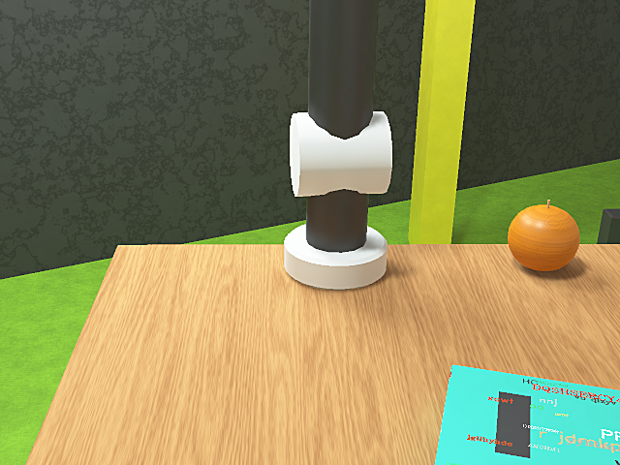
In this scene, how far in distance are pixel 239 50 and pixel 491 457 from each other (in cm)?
254.7

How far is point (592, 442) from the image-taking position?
0.569 m

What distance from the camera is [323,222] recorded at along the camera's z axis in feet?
2.726

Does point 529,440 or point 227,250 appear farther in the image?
point 227,250

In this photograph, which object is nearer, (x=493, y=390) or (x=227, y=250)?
(x=493, y=390)

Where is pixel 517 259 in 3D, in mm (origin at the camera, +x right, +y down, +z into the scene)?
(230, 30, 877)

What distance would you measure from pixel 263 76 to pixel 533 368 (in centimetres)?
244.1

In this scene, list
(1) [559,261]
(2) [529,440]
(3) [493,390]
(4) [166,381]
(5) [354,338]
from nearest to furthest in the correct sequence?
(2) [529,440]
(3) [493,390]
(4) [166,381]
(5) [354,338]
(1) [559,261]

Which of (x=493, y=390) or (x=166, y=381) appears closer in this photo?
(x=493, y=390)

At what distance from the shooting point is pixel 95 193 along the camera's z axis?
9.425 feet

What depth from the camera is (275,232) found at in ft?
10.606

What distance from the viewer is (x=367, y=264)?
0.832 metres

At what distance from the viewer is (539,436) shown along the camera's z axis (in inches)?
22.58

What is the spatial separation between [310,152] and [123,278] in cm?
25.0

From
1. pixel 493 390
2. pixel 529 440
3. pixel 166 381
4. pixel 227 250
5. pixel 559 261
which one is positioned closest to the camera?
pixel 529 440

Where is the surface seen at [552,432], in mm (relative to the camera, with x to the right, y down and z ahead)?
(177, 146, 578)

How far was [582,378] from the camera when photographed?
698 mm

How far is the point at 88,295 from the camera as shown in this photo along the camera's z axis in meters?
2.729

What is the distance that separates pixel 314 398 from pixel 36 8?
88.54 inches

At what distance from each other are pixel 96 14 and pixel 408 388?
2285 millimetres

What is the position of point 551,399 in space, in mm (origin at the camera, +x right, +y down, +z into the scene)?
(188, 130, 614)

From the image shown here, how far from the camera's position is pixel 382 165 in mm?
796

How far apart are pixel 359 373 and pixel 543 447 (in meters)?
0.185
